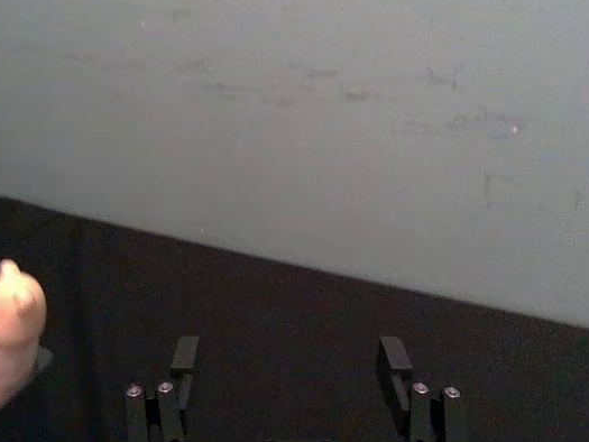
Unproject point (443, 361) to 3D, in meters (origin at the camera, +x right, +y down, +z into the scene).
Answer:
(0.108, 0.102, 0.328)

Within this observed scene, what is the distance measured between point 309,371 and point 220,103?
238mm

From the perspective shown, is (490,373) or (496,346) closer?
(490,373)

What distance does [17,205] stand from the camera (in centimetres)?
49.7

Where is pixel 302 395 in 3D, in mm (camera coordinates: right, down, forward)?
(5, 116, 296)

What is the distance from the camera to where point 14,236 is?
438 mm

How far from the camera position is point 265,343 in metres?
0.33

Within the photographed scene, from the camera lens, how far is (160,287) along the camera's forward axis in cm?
38.1

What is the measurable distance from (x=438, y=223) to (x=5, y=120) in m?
0.47

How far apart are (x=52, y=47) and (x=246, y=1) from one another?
0.21 metres

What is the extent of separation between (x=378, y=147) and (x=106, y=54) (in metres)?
0.27

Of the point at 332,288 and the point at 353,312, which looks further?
the point at 332,288

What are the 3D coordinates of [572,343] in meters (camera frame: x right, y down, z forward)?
(0.212, 0.094, 0.348)

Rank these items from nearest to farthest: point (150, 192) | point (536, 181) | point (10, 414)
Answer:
point (10, 414), point (536, 181), point (150, 192)

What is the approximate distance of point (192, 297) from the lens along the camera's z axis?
0.37 meters

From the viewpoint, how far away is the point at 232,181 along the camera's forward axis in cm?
42.1

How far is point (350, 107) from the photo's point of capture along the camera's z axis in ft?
1.18

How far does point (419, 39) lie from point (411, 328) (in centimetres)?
21.8

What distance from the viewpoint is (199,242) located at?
1.529ft

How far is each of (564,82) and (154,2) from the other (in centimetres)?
32.4

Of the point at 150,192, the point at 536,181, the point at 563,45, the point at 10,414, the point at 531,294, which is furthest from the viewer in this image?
the point at 150,192

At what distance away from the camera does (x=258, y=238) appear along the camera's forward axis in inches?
17.39

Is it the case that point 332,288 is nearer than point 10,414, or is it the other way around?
point 10,414
